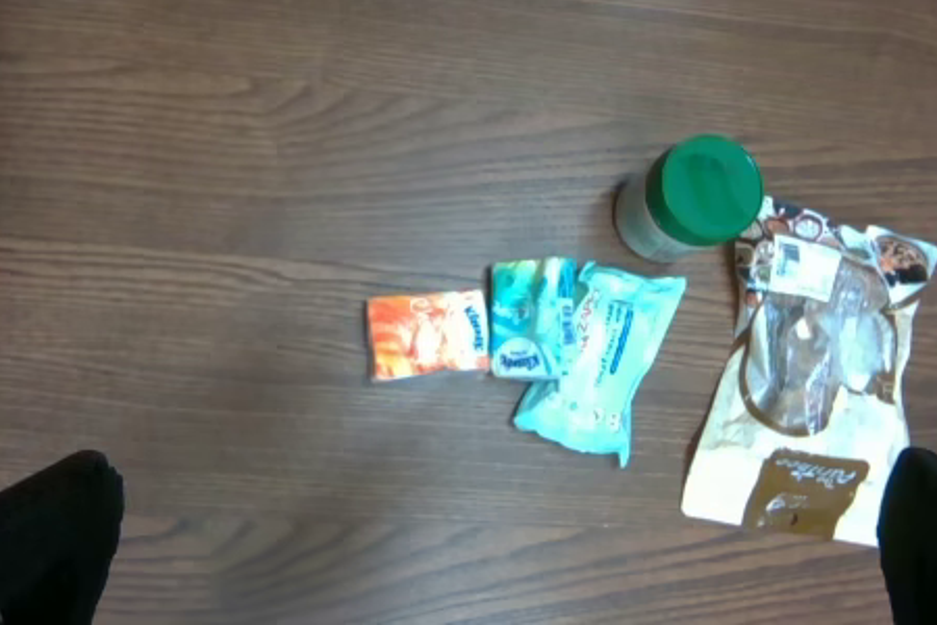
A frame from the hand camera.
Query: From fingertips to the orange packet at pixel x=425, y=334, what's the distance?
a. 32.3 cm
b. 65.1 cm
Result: a. 32.3 cm
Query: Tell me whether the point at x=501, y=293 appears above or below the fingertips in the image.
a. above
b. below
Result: a. above
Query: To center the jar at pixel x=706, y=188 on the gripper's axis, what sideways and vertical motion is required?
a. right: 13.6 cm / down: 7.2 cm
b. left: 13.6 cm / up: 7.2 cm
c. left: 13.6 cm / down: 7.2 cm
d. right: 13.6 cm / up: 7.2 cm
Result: a. right: 13.6 cm / down: 7.2 cm
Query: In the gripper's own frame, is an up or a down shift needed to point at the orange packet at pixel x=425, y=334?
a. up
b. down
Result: b. down
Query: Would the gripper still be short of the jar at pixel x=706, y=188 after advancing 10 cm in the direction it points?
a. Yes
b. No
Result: a. Yes
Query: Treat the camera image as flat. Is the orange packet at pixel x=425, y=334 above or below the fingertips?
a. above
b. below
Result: a. above
